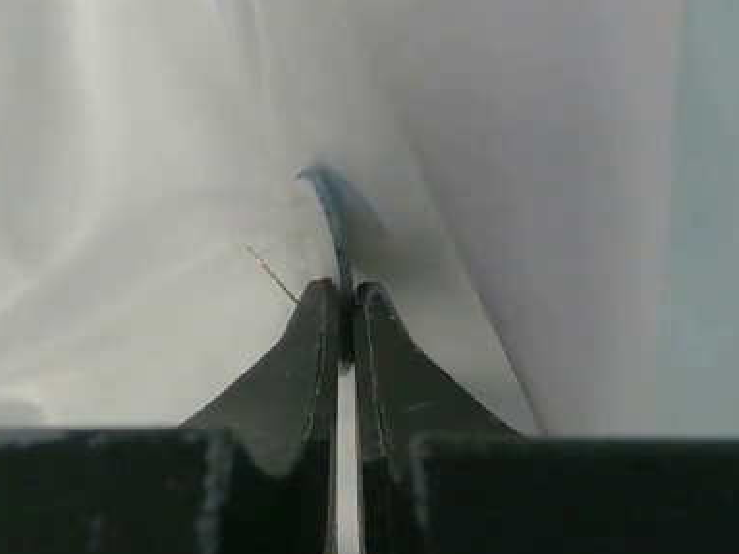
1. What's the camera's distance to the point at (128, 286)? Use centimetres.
19 cm
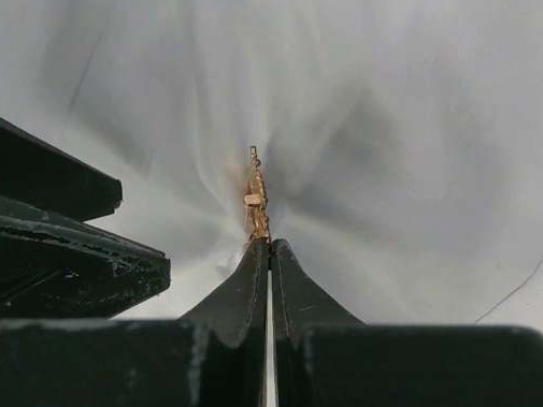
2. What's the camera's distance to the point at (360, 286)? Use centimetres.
16 cm
